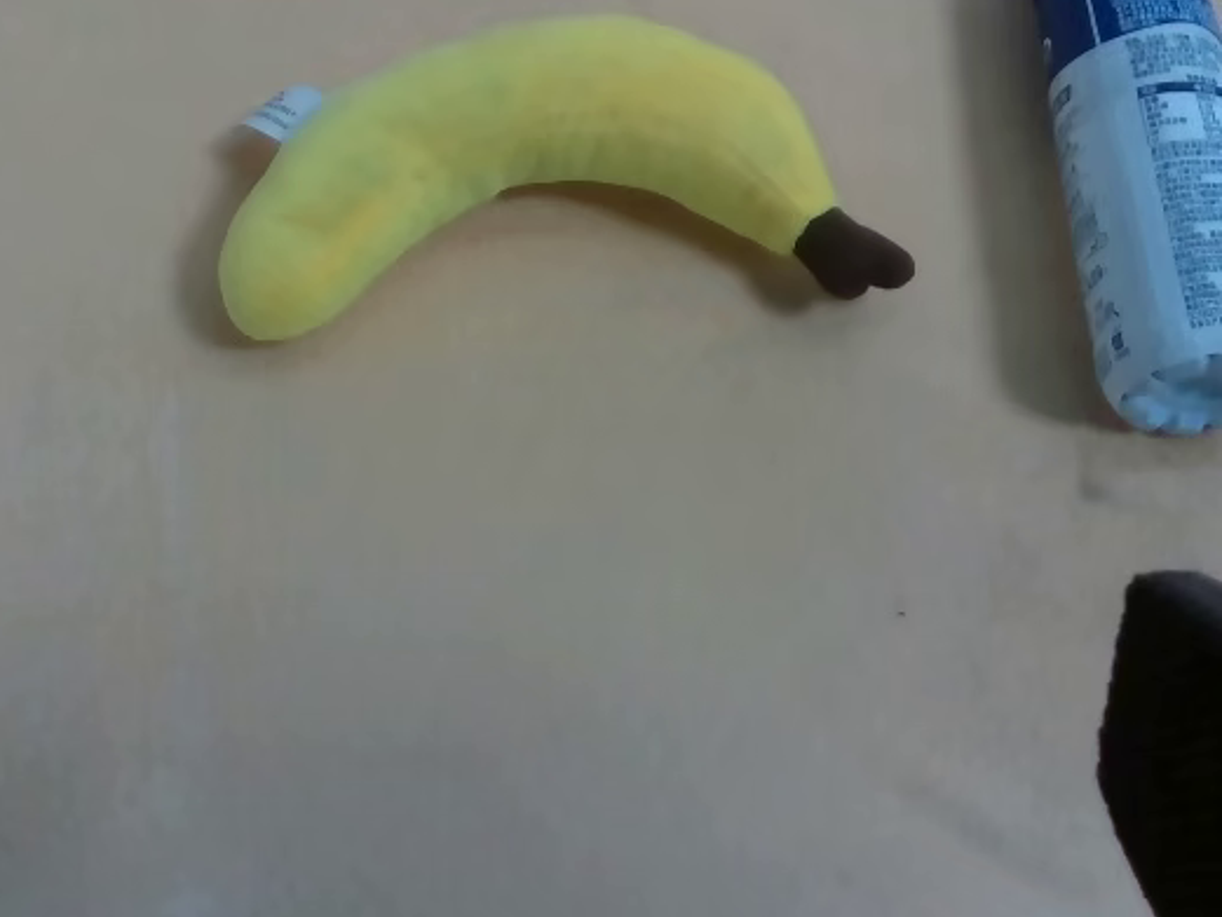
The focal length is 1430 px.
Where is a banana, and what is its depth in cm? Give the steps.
Position in the image: (608, 99)
Opposite edges: (252, 191), (816, 149)
Apparent size = √((816 - 252)² + (191 - 149)²) = 566 px
Real size ≈ 15.1 cm
Distance = focal length × real size / apparent size = 1430 × 15.1 / 566 = 38.2 cm
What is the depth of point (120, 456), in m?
0.376
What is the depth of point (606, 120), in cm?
38.4
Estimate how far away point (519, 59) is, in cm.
38.0
